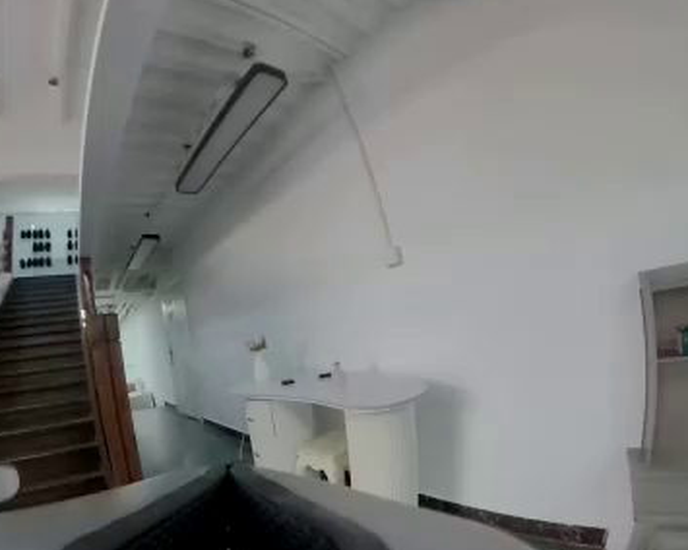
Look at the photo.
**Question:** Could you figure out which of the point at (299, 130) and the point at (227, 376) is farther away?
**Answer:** the point at (227, 376)

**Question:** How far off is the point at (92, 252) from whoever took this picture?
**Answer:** around 251 cm

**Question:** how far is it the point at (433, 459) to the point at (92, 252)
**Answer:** around 369 cm

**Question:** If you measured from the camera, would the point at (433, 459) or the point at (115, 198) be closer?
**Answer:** the point at (433, 459)

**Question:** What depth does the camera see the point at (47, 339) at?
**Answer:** around 198 cm

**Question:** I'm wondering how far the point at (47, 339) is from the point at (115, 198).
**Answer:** around 178 cm

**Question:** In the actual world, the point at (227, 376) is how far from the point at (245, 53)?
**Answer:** around 270 cm

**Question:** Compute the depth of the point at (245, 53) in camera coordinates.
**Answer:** around 140 cm

